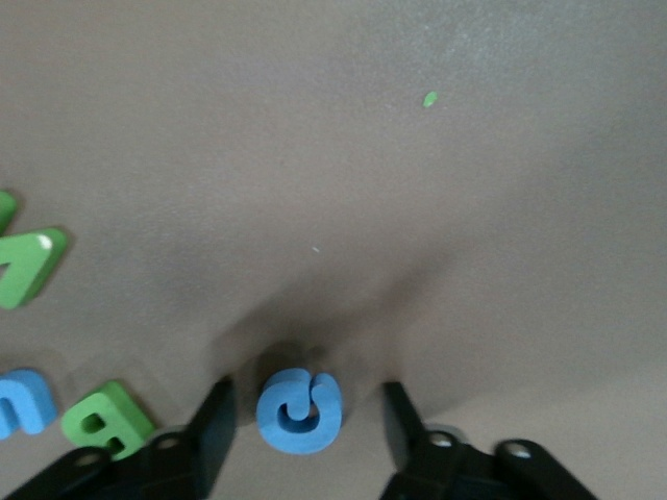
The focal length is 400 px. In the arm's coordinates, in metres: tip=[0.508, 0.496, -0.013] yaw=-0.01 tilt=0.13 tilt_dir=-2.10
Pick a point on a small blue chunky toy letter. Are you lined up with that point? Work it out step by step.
Small blue chunky toy letter: pixel (298, 411)
Going straight down, the gripper lands at: (309, 398)
Gap right in the image ≈ -0.002 m
Gap up in the image ≈ 0.007 m (measured parallel to the ground, though from here the point appears below the landing spot)
Image right, in the arm's axes = (cos(yaw), sin(yaw)) = (cos(-0.01), sin(-0.01)) = (1.000, -0.010)
Image up, in the arm's axes = (-sin(yaw), cos(yaw)) = (0.010, 1.000)
Move = gap right × image right + gap up × image up = -0.002 × (1.000, -0.010) + 0.007 × (0.010, 1.000) = (-0.002, 0.007) m
Goal = tip + move = (0.508, 0.496) + (-0.002, 0.007) = (0.506, 0.503) m
Distance to move = √((-0.002)² + 0.007²) = 0.007 m
Lined up (within 0.02 m)? 0.007 < 0.02, so yes
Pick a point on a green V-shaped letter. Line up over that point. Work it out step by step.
Green V-shaped letter: pixel (26, 266)
Going straight down, the gripper lands at: (309, 398)
Gap right in the image ≈ -0.092 m
Gap up in the image ≈ 0.060 m
Image right, in the arm's axes = (cos(yaw), sin(yaw)) = (cos(-0.01), sin(-0.01)) = (1.000, -0.010)
Image up, in the arm's axes = (-sin(yaw), cos(yaw)) = (0.010, 1.000)
Move = gap right × image right + gap up × image up = -0.092 × (1.000, -0.010) + 0.060 × (0.010, 1.000) = (-0.091, 0.061) m
Goal = tip + move = (0.508, 0.496) + (-0.091, 0.061) = (0.417, 0.557) m
Distance to move = √((-0.091)² + 0.061²) = 0.110 m
Lined up to begin with (within 0.02 m)? 0.110 ≥ 0.02, so no
